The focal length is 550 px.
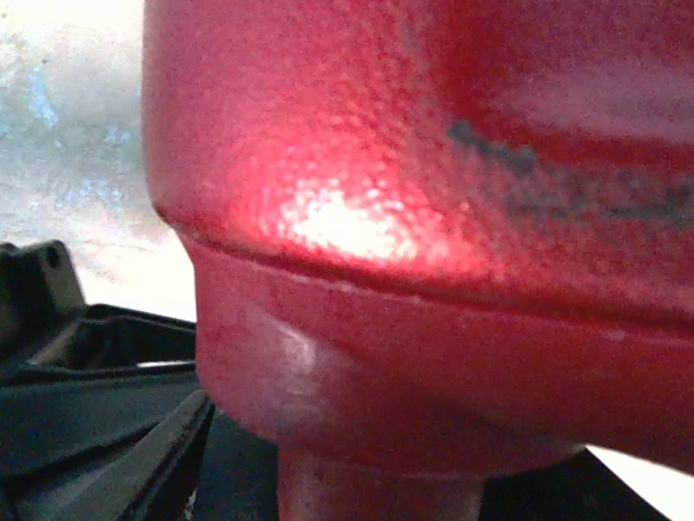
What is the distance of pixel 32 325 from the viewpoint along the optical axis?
168mm

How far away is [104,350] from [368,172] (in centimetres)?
15.0

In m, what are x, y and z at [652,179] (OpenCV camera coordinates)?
(0.024, -0.006, 0.042)

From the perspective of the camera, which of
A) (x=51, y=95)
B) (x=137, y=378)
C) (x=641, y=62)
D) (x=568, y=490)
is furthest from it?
(x=51, y=95)

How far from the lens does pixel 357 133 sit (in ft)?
0.159

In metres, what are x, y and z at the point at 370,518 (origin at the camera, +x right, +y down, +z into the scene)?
(0.002, 0.026, 0.056)

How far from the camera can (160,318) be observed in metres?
0.176

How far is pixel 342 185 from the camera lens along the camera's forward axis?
0.049 metres

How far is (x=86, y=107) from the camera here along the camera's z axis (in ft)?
1.010

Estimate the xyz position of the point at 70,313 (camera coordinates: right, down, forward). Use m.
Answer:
(-0.089, 0.017, 0.177)

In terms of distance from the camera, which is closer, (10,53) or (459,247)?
(459,247)

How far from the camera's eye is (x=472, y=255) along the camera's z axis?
4.6 cm

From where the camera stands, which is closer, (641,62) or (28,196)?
(641,62)

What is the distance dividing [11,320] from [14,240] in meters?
0.203

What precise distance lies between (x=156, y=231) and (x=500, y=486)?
0.905 feet

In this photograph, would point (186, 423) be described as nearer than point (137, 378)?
Yes

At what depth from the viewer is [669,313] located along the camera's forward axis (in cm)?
4.2

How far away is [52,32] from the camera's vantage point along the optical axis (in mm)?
304

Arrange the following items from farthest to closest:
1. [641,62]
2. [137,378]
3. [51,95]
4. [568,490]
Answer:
[51,95] > [137,378] > [568,490] > [641,62]

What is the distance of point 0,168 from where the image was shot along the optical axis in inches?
12.83

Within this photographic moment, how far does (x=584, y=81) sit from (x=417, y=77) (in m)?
0.013

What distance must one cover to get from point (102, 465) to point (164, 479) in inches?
3.26

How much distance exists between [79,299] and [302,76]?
6.44 inches
